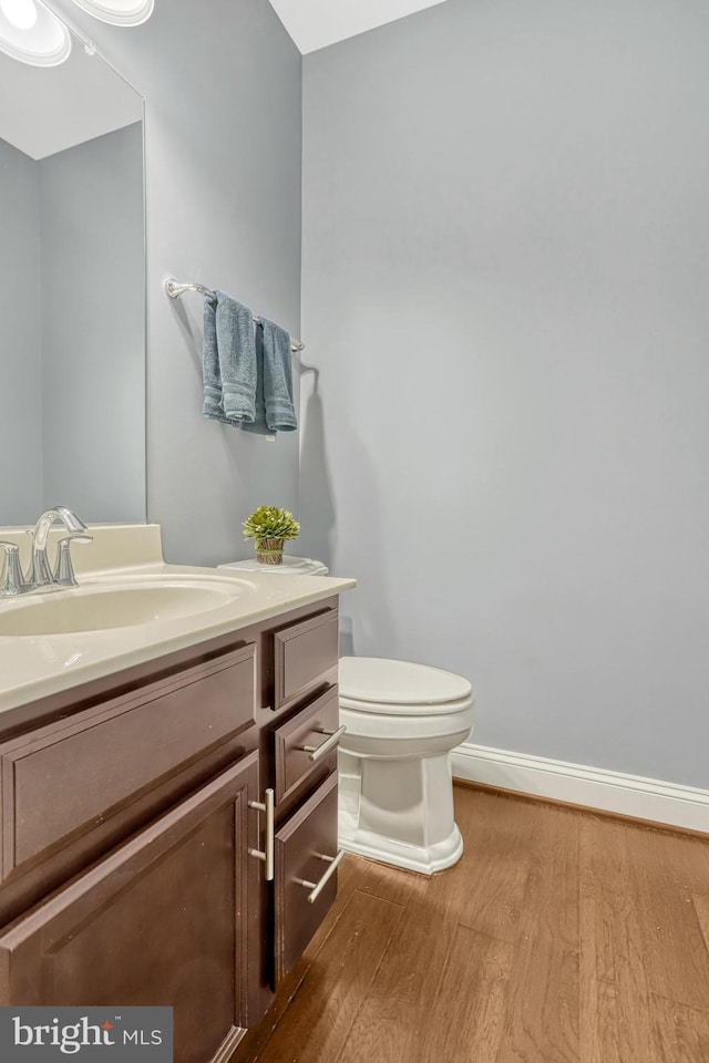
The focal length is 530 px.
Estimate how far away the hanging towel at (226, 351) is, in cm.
144.8
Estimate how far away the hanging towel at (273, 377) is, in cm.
163.3
